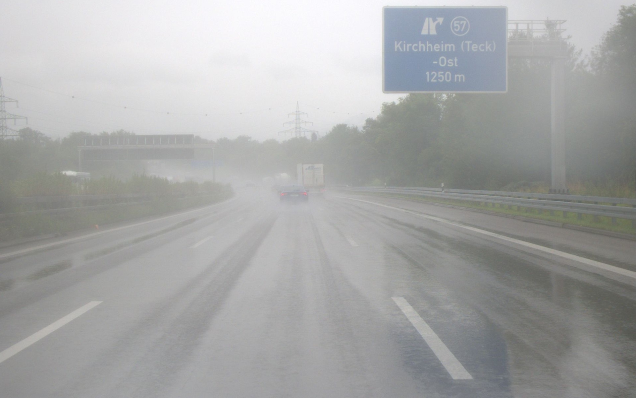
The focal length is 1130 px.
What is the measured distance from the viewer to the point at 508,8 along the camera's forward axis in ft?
163

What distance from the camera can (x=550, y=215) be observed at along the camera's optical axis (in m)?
39.9

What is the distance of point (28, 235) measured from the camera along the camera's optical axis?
29910 millimetres

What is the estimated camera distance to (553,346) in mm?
49499

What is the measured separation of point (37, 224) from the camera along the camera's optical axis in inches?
1223

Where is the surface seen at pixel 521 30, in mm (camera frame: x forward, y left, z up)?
(49507, -8984, 7134)

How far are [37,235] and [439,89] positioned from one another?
925 inches

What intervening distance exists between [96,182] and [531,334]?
20.0 m

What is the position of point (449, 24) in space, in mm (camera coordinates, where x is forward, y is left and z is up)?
(49543, -5827, 7391)

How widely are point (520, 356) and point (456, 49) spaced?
537 inches

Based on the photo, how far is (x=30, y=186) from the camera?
3480 cm

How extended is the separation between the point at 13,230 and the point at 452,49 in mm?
25993

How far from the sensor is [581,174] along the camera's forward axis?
1941 inches

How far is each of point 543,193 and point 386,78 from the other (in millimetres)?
8463

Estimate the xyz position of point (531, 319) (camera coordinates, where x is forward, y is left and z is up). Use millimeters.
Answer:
(49709, -9430, -5417)

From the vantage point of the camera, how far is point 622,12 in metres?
48.3

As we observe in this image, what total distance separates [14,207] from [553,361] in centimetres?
2740

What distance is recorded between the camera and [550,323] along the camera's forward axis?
49816mm
